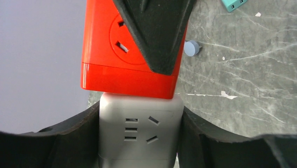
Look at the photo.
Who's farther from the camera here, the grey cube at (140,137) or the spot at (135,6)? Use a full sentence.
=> Comparing the grey cube at (140,137) with the spot at (135,6), the object at greater depth is the grey cube at (140,137).
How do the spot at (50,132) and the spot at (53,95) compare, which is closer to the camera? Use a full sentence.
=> Out of the spot at (50,132) and the spot at (53,95), closest to the camera is the spot at (50,132).
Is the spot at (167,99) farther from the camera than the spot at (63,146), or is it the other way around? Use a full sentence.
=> Between the spot at (167,99) and the spot at (63,146), the greater distance from the camera belongs to the spot at (167,99).
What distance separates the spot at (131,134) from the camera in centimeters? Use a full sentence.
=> Relative to the camera, the spot at (131,134) sits at a depth of 10.2 cm.
